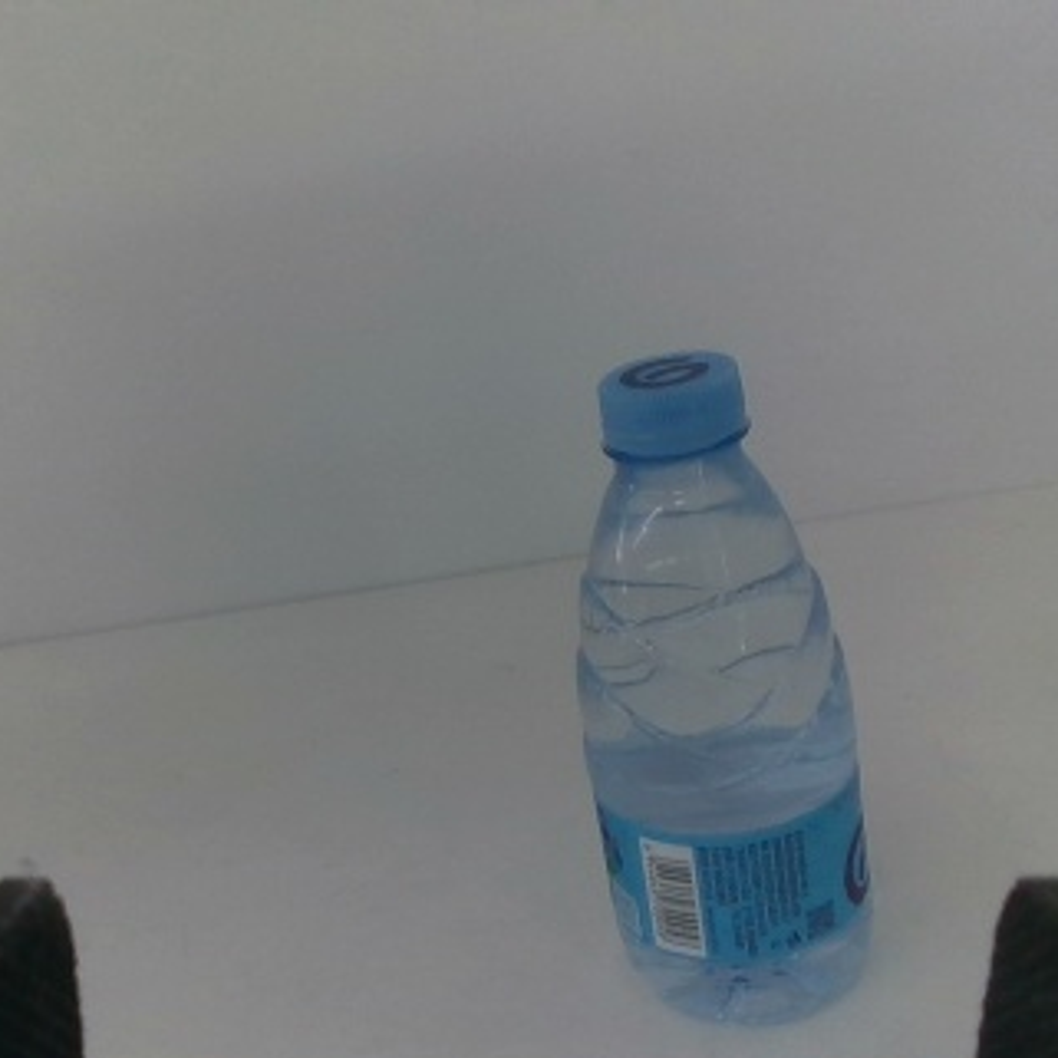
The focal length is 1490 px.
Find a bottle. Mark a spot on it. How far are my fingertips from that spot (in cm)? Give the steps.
Where the fingertips would meet: pixel (534, 988), depth: about 11.9 cm
Bottle: pixel (710, 664), depth: about 33.0 cm
Ahead = object depth - fingertip depth = 33.0 - 11.9 = 21.1 cm
Right of the fingertips: about 5.1 cm
Down from the fingertips: about -1.5 cm
Distance = sqrt(ahead^2 + right^2 + down^2) = sqrt(21.1^2 + 5.1^2 + (-1.5)^2) = 21.8 cm
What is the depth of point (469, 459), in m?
0.636
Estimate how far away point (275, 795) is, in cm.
50.8
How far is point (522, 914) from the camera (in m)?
0.429
